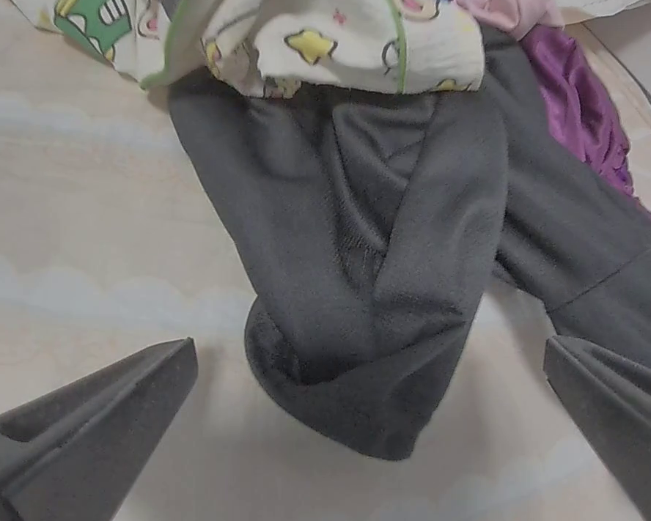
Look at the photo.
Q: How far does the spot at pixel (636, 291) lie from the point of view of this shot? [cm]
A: 12.5
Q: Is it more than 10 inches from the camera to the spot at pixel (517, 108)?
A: nope
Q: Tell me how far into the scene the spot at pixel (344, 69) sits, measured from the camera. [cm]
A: 13.8
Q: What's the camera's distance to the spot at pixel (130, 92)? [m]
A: 0.162
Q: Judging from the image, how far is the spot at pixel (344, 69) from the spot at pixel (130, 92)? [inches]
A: 4.2
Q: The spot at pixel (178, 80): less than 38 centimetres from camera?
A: yep
